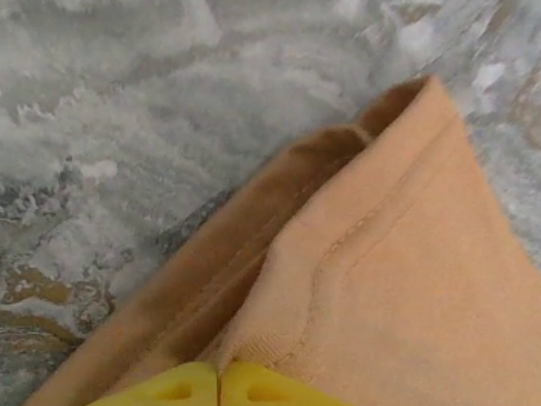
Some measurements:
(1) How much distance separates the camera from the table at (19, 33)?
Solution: 4.7 inches
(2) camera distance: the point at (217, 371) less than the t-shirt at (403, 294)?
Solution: yes
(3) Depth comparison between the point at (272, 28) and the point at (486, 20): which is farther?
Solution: the point at (486, 20)
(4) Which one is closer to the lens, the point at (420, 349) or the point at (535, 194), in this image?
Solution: the point at (420, 349)
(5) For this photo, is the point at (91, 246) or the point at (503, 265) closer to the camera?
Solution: the point at (91, 246)
